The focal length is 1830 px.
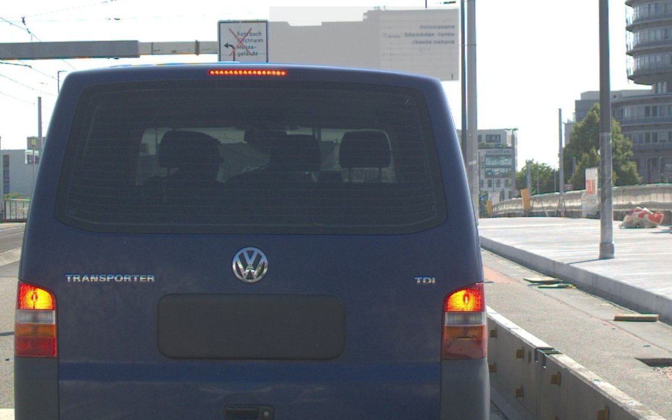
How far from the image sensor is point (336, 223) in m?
6.70

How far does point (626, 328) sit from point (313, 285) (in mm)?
12618

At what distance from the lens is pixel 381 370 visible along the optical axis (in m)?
6.73

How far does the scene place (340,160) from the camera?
6767 mm

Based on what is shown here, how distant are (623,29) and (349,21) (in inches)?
1924

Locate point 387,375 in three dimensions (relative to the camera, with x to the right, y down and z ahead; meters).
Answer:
(0.19, 0.60, 6.69)

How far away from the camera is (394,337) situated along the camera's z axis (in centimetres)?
672

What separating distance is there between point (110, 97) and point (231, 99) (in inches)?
18.0

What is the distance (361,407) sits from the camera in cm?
669

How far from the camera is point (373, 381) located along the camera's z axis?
6.63 m

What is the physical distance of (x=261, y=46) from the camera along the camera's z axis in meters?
78.7

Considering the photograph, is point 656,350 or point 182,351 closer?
point 182,351

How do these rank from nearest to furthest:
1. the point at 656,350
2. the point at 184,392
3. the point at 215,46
the point at 184,392, the point at 656,350, the point at 215,46

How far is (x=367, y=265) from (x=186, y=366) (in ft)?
2.48

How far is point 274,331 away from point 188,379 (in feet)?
1.20

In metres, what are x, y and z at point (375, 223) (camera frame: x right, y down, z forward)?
(0.14, 0.05, 6.66)

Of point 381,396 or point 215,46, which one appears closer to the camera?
point 381,396

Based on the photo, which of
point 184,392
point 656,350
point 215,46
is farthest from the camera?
point 215,46

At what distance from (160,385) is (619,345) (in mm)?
10861

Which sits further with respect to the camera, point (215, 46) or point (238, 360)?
point (215, 46)

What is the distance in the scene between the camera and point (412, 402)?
6631mm

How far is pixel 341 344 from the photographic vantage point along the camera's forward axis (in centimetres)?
676

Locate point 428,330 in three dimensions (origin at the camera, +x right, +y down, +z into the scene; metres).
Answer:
(0.34, 0.44, 6.70)
